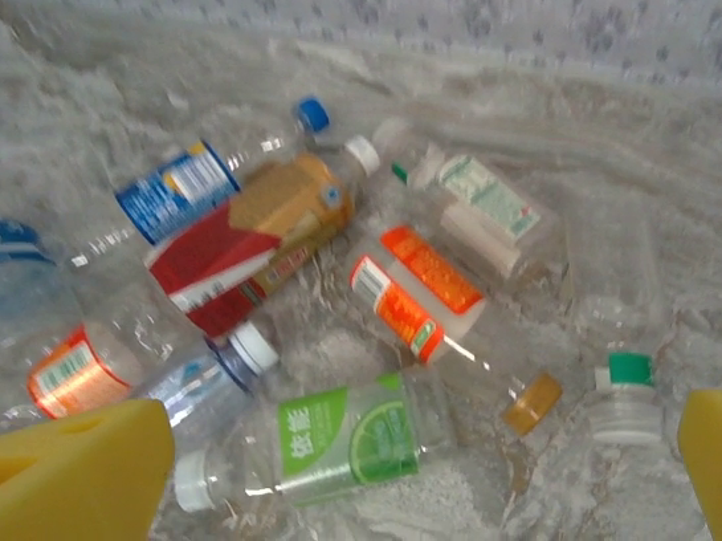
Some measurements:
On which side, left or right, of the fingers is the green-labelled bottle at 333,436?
left
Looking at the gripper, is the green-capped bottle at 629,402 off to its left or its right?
right
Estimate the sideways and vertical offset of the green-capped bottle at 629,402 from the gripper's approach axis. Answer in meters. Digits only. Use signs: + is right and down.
(0.120, 0.147)
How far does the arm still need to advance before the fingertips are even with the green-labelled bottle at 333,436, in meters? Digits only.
0.138
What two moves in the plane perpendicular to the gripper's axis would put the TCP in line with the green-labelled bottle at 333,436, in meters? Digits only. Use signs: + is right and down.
(-0.049, 0.156)
